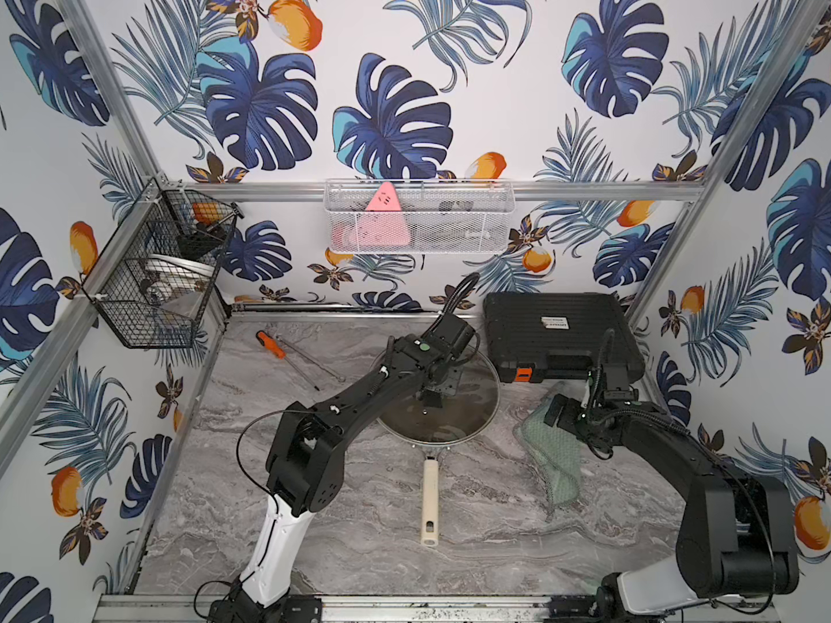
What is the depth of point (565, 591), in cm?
79.8
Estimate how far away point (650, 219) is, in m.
1.030
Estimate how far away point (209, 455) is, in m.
0.972
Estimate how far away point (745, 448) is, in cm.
84.9
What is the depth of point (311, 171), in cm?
92.8
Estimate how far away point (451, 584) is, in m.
0.805
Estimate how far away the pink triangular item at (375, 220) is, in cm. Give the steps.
Endpoints: (375, 194), (375, 246)
Physical size ≈ 10.7 cm
Size in the image = 246 - 194 = 52 px
Focal length ≈ 430 px
Depth = focal length * physical size / size in the image = 430 * 10.7 / 52 = 88.5 cm
